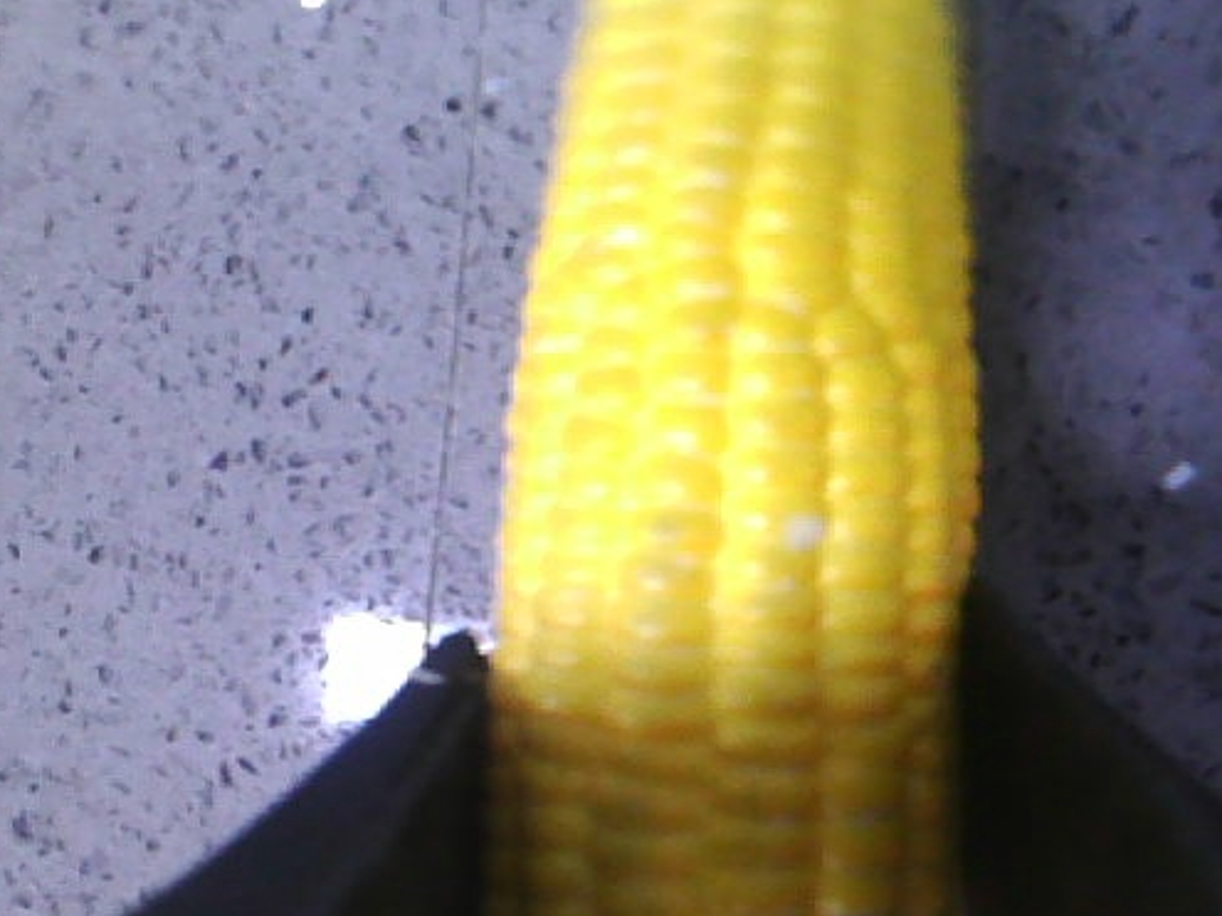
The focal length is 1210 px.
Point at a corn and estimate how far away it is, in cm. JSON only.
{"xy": [741, 512], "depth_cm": 10.0}
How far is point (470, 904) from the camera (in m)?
0.10
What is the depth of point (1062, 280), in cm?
14.3
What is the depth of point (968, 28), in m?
0.15
